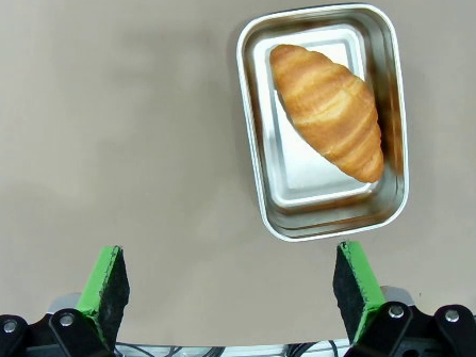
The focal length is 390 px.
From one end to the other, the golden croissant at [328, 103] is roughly 12.7 cm.
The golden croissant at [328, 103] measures 6.7 cm across.
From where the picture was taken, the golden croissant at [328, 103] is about 29.3 cm away.
